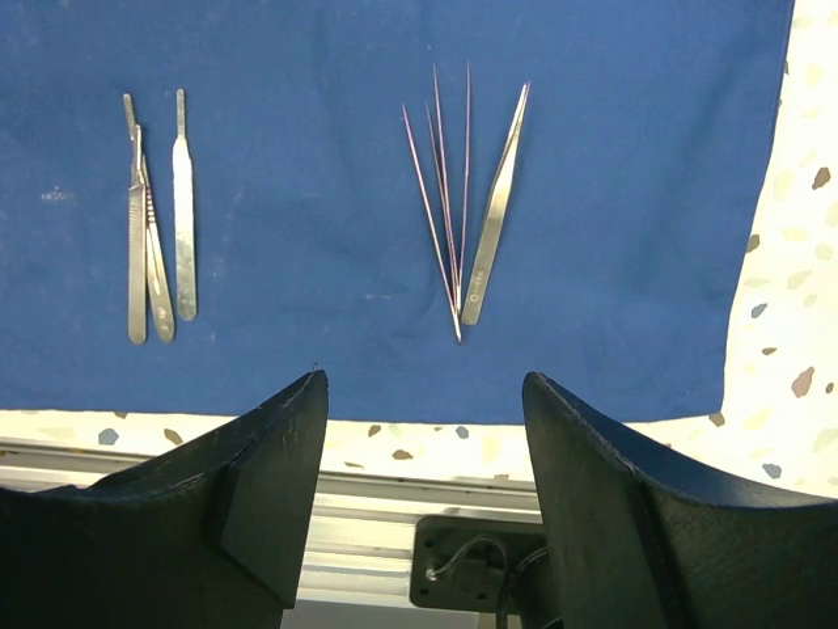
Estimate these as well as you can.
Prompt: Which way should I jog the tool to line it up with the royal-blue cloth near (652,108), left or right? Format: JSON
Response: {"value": "right"}

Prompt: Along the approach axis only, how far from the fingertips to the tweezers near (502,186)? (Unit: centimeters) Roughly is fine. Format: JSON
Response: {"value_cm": 15}

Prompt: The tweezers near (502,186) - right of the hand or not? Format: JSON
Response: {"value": true}

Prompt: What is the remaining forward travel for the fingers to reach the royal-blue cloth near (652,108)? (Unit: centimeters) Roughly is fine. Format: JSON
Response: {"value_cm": 17}

